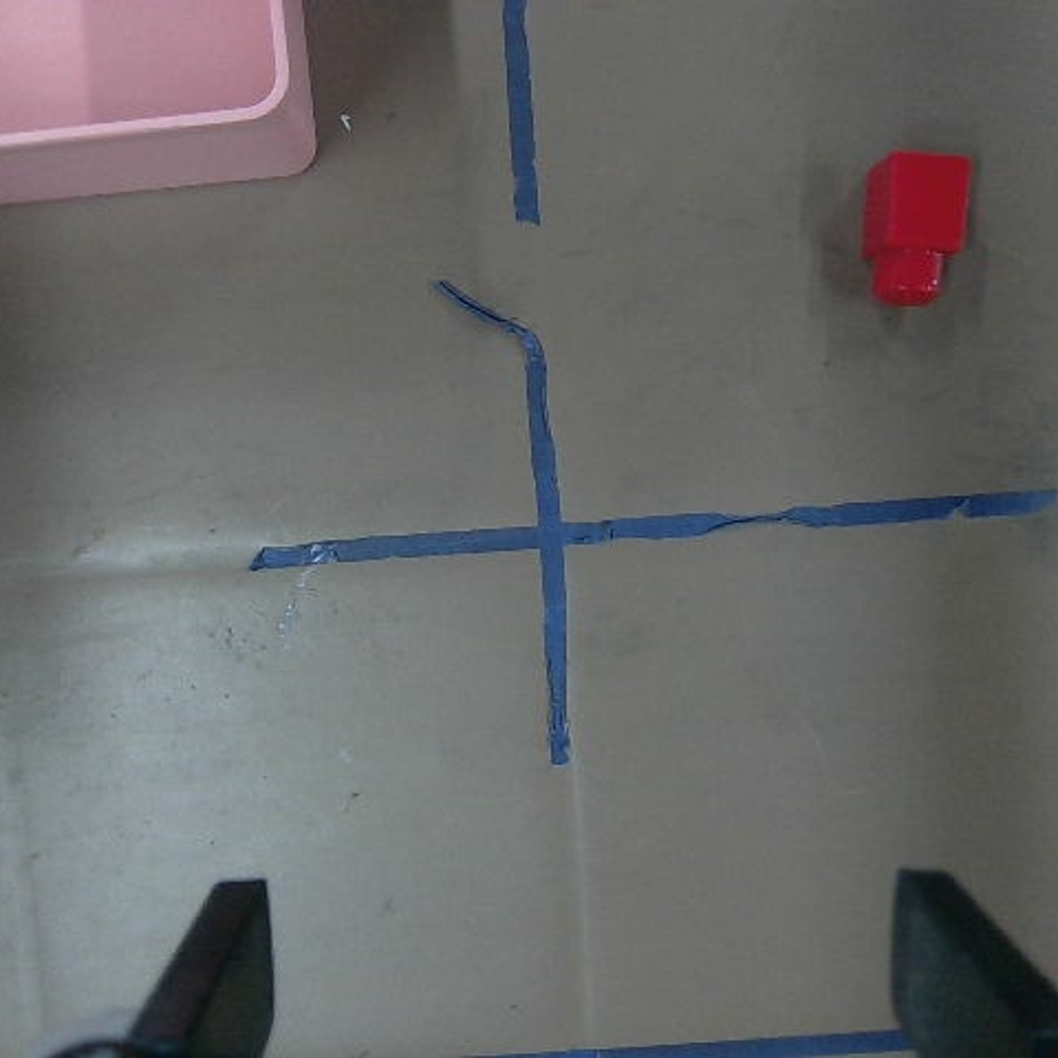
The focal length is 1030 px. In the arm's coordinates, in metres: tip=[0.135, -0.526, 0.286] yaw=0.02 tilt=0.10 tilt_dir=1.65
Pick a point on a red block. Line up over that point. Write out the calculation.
Red block: at (915, 214)
Where the gripper would land: (534, 655)
Gap right in the image ≈ 0.154 m
Gap up in the image ≈ 0.177 m
Image right, in the arm's axes = (cos(yaw), sin(yaw)) = (cos(0.02), sin(0.02)) = (1.000, 0.020)
Image up, in the arm's axes = (-sin(yaw), cos(yaw)) = (-0.020, 1.000)
Move = gap right * image right + gap up * image up = 0.154 * (1.000, 0.020) + 0.177 * (-0.020, 1.000) = (0.150, 0.180) m
Target = tip + move = (0.135, -0.526) + (0.150, 0.180) = (0.285, -0.346) m
Distance to move = sqrt(0.150^2 + 0.180^2) = 0.234 m
Lined up to begin with (within 0.02 m)? 0.234 >= 0.02, so no
